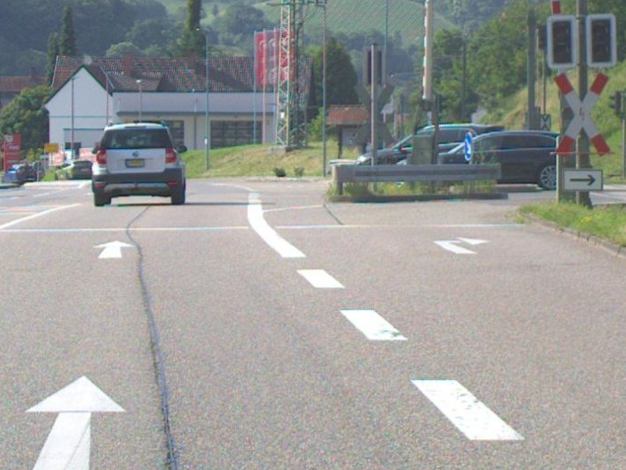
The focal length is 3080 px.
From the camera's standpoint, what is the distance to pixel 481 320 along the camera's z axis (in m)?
21.1

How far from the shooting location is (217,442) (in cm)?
1370

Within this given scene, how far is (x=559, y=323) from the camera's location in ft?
68.5

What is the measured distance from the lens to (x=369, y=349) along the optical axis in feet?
61.6

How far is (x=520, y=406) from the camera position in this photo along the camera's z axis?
15.3 metres

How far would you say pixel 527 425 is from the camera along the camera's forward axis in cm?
1432

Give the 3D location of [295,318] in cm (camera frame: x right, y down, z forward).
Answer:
(-12, 57, 2133)

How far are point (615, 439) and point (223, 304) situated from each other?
31.5 feet

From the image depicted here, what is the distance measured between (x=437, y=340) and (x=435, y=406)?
4.04 metres

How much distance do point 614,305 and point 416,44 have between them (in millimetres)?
38782

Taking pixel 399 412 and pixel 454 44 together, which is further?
pixel 454 44

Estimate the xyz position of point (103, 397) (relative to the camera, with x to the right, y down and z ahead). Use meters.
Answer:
(-1.06, 0.82, 15.62)

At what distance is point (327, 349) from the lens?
1875 centimetres

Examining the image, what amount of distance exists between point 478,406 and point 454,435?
1.38 meters

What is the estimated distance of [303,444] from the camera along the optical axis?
13.6 metres

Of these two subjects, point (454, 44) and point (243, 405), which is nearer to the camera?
point (243, 405)

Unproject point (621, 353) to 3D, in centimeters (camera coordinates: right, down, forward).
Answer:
(182, 69, 1835)

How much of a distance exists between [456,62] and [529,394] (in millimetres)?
46307

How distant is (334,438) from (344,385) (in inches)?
100

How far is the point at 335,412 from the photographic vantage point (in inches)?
589
